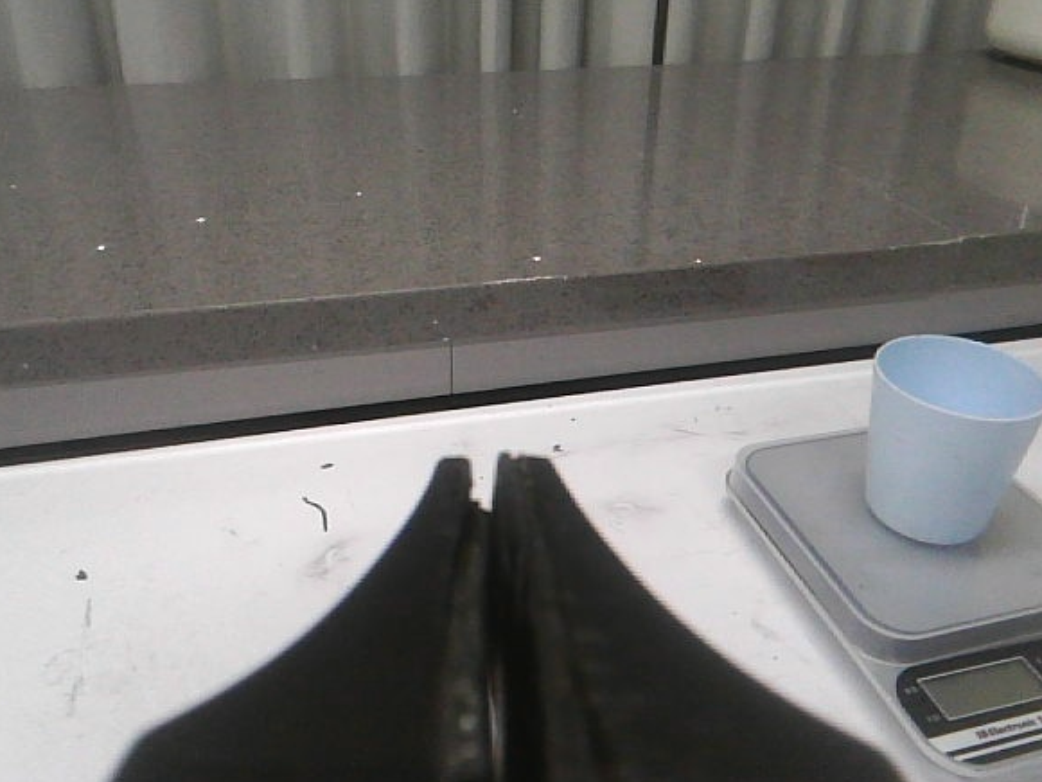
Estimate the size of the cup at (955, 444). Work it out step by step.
Real size ≈ 10.0 cm
Opposite edges: (947, 543), (964, 340)
Apparent size = √((964 - 947)² + (543 - 340)²) = 204 px
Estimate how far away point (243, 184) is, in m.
0.750
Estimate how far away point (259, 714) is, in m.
0.062
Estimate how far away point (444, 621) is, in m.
0.079
